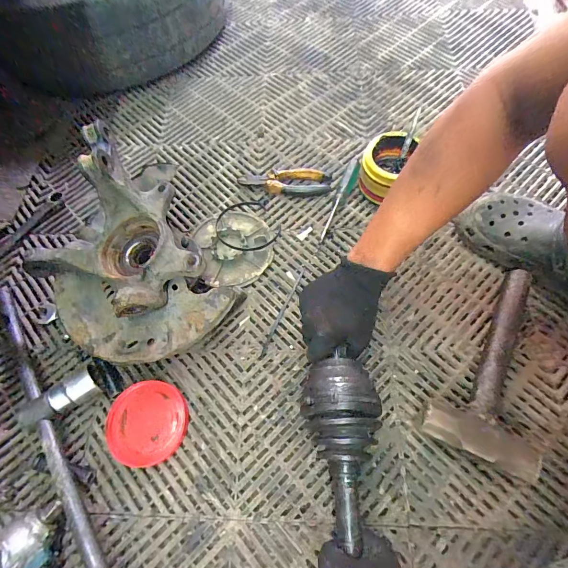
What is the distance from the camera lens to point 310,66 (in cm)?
73.7

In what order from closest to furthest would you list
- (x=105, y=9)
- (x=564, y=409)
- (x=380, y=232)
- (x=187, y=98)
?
(x=380, y=232), (x=564, y=409), (x=105, y=9), (x=187, y=98)

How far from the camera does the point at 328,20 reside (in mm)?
786

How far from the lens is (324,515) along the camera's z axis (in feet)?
1.330

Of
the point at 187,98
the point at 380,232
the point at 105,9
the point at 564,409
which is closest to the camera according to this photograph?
the point at 380,232

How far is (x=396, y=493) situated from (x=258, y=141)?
59.1 cm

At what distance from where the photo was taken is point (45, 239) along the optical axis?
1.898ft

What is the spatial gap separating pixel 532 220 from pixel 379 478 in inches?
15.84

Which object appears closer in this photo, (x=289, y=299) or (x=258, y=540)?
(x=258, y=540)

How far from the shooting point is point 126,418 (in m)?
0.454

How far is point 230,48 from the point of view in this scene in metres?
0.761

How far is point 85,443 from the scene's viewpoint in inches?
17.81

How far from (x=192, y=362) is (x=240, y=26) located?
73.9 centimetres

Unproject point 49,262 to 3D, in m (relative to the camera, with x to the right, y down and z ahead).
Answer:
(-0.296, -0.027, 0.442)

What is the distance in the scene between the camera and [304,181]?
604 mm

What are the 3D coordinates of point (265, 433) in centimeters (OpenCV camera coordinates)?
(-2.4, 19.1, 44.9)

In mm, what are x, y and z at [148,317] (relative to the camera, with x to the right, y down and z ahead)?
(-167, 42, 431)

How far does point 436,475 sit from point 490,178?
34.2 centimetres

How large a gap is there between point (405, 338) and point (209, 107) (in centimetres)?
56.2

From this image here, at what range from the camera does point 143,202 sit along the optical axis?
0.452 meters

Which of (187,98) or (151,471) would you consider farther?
(187,98)

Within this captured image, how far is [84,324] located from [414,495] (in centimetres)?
45.0
